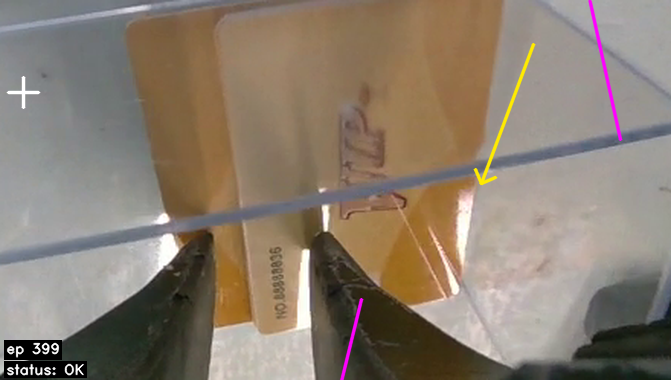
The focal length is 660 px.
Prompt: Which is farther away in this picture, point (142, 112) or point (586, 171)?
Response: Point (586, 171).

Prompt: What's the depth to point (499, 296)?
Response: 195 mm.

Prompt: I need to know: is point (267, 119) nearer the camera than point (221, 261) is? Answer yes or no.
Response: Yes.

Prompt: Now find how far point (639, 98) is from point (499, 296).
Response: 67 mm.

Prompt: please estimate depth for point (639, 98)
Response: 159 mm.

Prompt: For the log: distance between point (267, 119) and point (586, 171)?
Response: 89 mm.

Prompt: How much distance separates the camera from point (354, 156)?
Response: 140 mm.

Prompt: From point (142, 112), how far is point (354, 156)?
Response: 45 mm.

